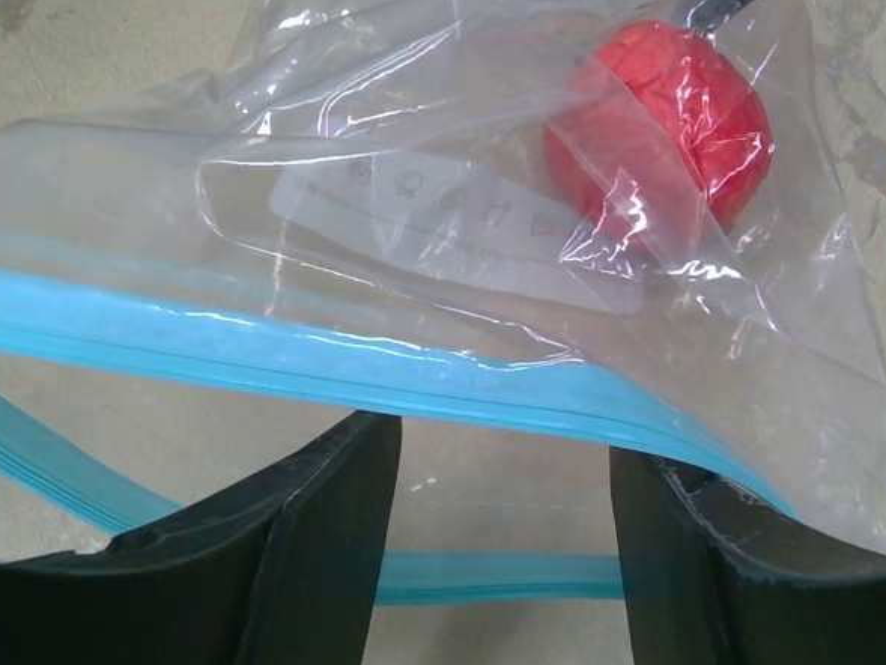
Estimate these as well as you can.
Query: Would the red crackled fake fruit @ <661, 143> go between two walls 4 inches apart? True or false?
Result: true
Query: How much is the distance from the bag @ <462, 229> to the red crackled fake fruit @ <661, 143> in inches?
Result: 2.7 inches
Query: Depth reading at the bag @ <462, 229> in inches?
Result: 8.3 inches
